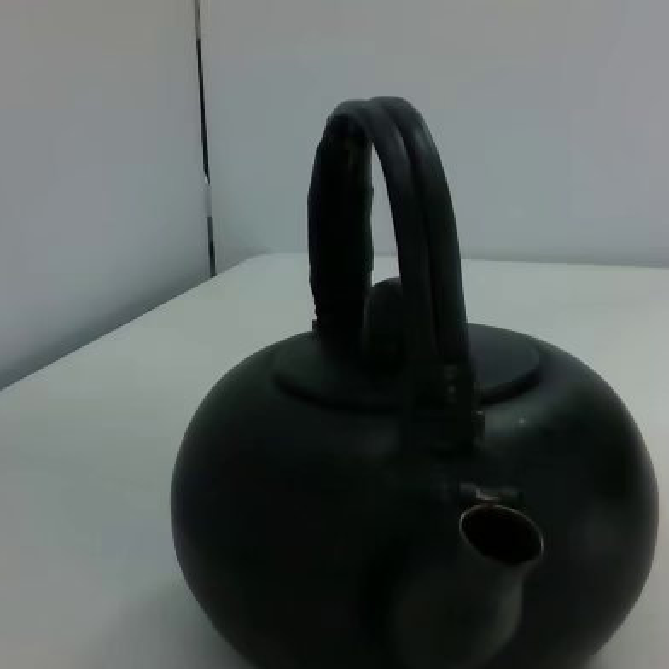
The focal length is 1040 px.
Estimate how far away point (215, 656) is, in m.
0.31
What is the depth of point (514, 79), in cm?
68.5
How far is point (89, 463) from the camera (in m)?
0.46
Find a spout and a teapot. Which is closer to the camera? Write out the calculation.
Spout: at (483, 572), depth: about 19.9 cm
Teapot: at (417, 546), depth: about 23.1 cm
Compare the depths: 19.9 < 23.1
Answer: spout
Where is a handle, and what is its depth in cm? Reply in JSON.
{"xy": [432, 250], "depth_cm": 23.2}
